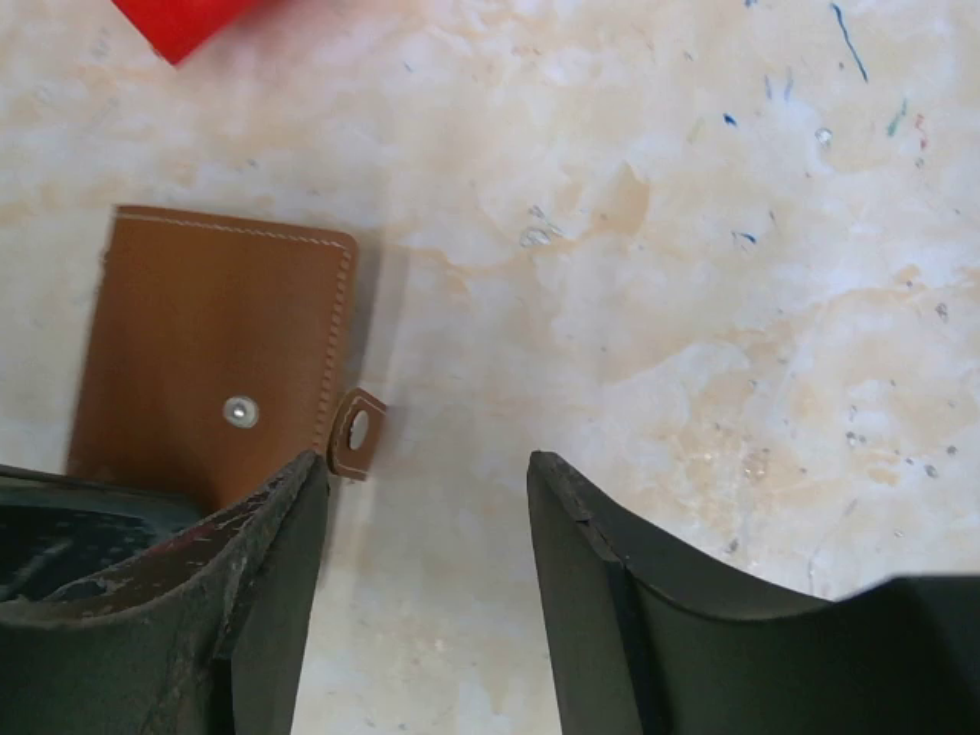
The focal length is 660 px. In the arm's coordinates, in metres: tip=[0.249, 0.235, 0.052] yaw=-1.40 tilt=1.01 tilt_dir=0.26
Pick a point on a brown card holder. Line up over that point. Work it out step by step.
Brown card holder: pixel (224, 302)
Going straight down, the gripper lands at: (453, 462)
Error right in the image ≈ -0.061 m
Error up in the image ≈ 0.043 m
Image right, in the arm's axes = (cos(yaw), sin(yaw)) = (cos(-1.40), sin(-1.40)) = (0.170, -0.985)
Image up, in the arm's axes = (-sin(yaw), cos(yaw)) = (0.985, 0.170)
Move = error right * image right + error up * image up = -0.061 * (0.170, -0.985) + 0.043 * (0.985, 0.170) = (0.032, 0.067) m
Goal = tip + move = (0.249, 0.235) + (0.032, 0.067) = (0.281, 0.302) m
Length of the move = sqrt(0.032^2 + 0.067^2) = 0.074 m
Lined up before the move (within 0.02 m)? 0.074 >= 0.02, so no
